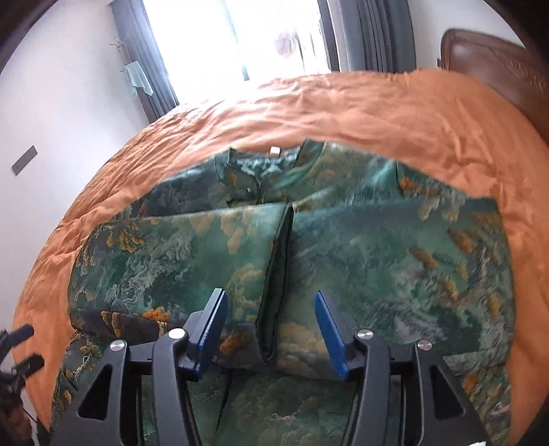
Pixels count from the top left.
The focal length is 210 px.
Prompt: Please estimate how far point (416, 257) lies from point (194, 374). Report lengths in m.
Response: Straight line: 0.182 m.

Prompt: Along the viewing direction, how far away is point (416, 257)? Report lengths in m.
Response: 0.152 m or so.

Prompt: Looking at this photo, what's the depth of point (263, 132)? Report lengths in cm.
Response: 43.8 cm.

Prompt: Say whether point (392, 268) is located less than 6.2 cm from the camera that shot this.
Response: no

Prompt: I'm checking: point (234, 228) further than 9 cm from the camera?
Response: yes

